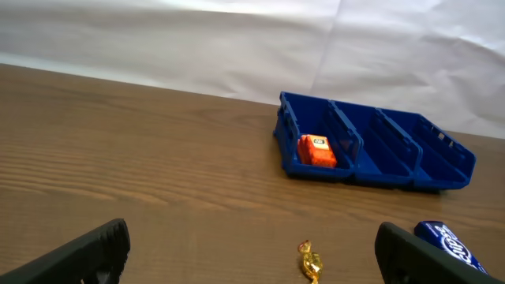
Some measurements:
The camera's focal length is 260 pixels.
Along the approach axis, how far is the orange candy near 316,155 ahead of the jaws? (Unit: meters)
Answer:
0.272 metres
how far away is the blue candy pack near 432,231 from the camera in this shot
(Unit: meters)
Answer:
0.319 metres
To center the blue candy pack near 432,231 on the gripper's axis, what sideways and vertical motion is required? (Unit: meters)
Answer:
0.222 metres right, 0.168 metres down
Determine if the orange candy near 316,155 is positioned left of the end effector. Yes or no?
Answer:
No
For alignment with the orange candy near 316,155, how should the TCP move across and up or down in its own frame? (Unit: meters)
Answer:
0.088 metres right, 0.115 metres down
